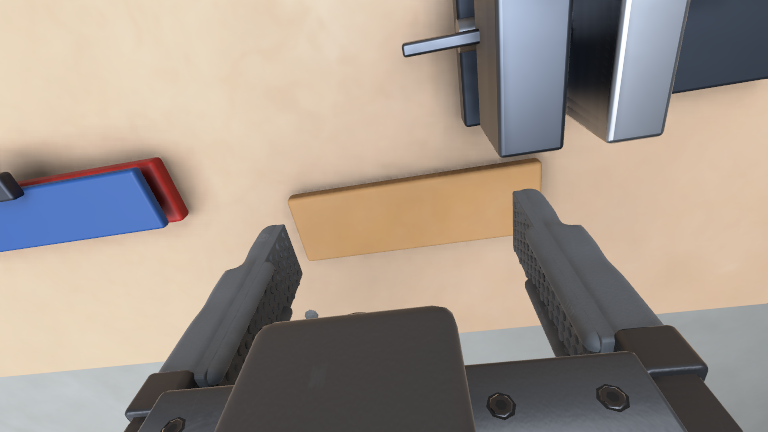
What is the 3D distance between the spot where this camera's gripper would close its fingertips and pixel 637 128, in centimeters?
13.2

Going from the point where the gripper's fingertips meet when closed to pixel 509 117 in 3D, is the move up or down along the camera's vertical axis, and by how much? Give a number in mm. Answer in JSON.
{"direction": "up", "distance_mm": 60}

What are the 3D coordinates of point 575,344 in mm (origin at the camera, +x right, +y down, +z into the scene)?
(50, 34, 96)

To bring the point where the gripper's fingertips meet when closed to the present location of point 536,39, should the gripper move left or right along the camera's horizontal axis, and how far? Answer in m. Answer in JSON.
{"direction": "right", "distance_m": 0.066}

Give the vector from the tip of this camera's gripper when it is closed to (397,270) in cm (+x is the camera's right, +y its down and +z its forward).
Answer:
(0.7, 4.8, 21.7)

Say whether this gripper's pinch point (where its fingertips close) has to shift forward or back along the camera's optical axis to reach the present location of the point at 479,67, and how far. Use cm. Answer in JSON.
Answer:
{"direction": "forward", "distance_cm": 6.8}

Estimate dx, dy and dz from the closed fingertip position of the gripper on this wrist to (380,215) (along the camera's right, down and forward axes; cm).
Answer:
(-1.0, -0.9, 16.8)

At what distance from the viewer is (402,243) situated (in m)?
0.341

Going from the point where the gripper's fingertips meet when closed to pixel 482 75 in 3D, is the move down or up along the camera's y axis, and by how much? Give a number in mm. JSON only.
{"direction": "up", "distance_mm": 93}

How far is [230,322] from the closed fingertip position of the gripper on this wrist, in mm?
76

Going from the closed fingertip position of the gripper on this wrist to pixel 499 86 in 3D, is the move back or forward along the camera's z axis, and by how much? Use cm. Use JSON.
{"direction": "forward", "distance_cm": 2.7}

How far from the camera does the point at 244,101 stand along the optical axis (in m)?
0.294

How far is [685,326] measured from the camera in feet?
4.762

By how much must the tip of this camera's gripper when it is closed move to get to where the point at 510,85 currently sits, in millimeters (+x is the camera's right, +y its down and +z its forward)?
(57, -74, 26)

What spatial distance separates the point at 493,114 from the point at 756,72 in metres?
0.201

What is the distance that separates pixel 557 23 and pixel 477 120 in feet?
0.344

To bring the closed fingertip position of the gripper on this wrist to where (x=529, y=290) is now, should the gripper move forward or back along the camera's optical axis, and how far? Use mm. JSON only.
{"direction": "back", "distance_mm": 29}

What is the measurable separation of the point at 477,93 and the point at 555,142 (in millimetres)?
85

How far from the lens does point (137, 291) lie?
405 millimetres

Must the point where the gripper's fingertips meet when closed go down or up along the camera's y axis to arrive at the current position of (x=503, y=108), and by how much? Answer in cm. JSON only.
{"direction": "up", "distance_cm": 6.4}
